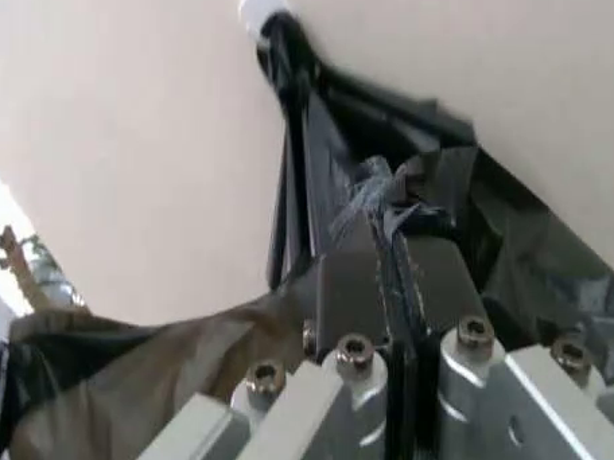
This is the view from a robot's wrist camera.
> whats closer to the camera point 346,168 or point 140,201
Answer in JSON.
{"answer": "point 346,168"}
> Which one is closer to the lens, point 288,46 or point 162,66, in this image? Answer in JSON.
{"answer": "point 288,46"}
> hey which is further back, point 496,127 or point 210,59
Answer in JSON.
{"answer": "point 210,59"}
> Can you tell how far point 528,32 is from the camera in mm? Answer in JSON.
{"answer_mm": 337}
> Estimate, in the real 3D scene, the distance from point 162,66 to point 140,201. Answer in mm. Answer in JSON.
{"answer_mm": 167}
> Between point 288,46 and point 346,168, what's the distance in mm? Answer in JSON.
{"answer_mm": 103}
